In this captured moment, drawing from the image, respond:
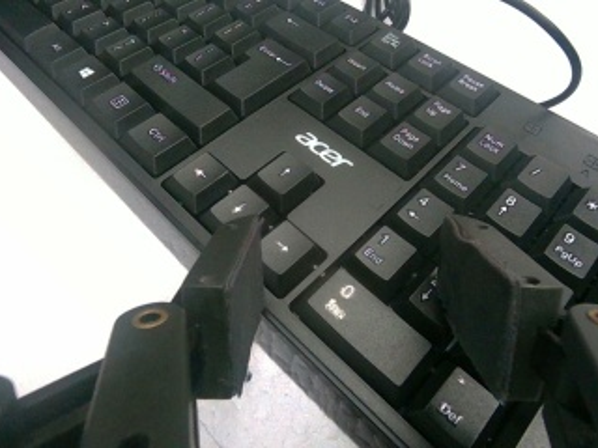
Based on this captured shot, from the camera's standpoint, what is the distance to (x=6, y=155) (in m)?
0.161

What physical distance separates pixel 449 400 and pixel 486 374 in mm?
23

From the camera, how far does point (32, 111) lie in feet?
0.576

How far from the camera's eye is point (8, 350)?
119 mm

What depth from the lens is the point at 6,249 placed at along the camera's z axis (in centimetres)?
13.8

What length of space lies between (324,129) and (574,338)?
0.104m

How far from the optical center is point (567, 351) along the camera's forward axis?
0.060m

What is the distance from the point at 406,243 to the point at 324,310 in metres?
0.031

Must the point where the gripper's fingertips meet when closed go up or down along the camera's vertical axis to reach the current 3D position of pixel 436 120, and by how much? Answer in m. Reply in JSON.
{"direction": "up", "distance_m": 0.043}

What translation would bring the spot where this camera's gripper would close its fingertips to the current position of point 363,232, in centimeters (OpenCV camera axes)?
(0.6, -0.4, 0.9)

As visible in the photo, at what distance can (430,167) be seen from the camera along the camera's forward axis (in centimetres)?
13.3

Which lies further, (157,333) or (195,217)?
(195,217)

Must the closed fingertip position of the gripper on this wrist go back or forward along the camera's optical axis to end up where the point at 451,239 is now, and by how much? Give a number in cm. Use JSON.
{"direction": "back", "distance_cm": 2.6}

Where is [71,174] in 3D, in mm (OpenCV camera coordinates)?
(-86, -19, 156)

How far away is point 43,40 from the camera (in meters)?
0.172

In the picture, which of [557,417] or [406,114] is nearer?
[557,417]

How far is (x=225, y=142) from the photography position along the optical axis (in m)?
0.142

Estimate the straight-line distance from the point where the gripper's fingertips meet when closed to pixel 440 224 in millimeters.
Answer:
29

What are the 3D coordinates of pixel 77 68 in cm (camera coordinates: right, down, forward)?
(-8.6, -6.1, 16.1)

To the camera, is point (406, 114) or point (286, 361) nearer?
point (286, 361)

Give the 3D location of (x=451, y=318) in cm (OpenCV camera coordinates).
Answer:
(3.9, 2.4, 10.1)

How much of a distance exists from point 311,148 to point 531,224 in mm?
73

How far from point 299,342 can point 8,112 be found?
16.1 centimetres

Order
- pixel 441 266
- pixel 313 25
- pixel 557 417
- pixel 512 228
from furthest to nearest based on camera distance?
pixel 313 25 → pixel 512 228 → pixel 441 266 → pixel 557 417

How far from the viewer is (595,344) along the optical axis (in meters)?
0.055

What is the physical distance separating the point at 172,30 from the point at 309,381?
0.149 m

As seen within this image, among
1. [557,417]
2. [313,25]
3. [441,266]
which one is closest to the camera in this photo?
[557,417]
